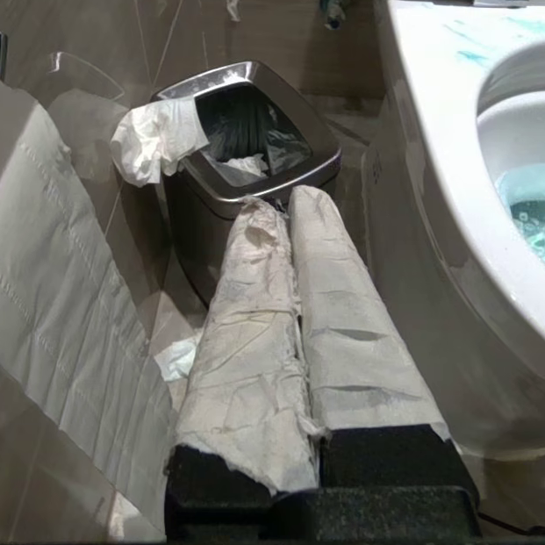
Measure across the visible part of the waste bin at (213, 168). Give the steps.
Actual span ≈ 22.4 cm
Opposite edges: (167, 210), (298, 94)
Span in pixels = √((298 − 167)² + (210 − 94)²) = 175 px
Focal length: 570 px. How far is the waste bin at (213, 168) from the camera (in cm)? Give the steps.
Distance = focal length × actual span / span in pixels = 570 × 22.4 / 175 = 73.0 cm
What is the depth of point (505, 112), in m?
0.625
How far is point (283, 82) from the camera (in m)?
0.746
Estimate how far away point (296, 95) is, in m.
0.730
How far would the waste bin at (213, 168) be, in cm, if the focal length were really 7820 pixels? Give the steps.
Distance = focal length × actual span / span in pixels = 7820 × 22.4 / 175 = 1001.0 cm
